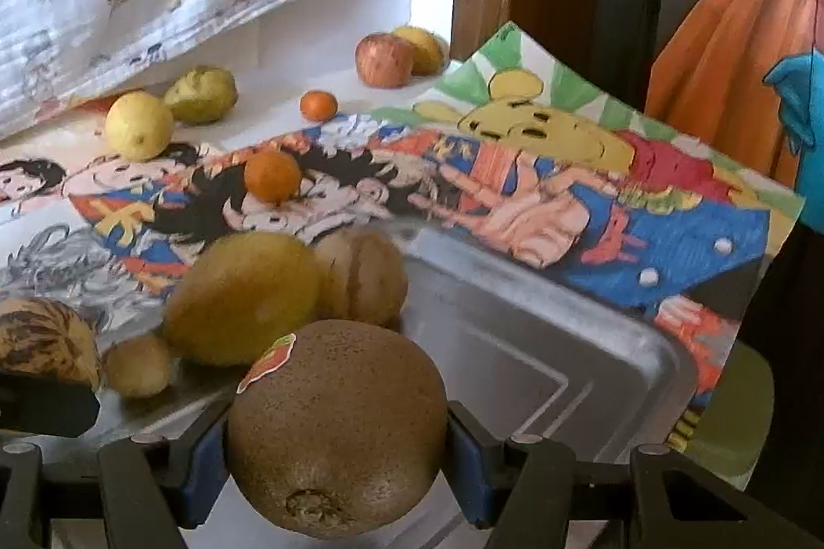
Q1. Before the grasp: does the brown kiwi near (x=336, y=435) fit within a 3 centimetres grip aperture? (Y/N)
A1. N

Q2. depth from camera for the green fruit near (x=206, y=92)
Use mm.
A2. 485

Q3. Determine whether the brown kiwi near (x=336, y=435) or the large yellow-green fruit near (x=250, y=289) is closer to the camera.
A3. brown kiwi

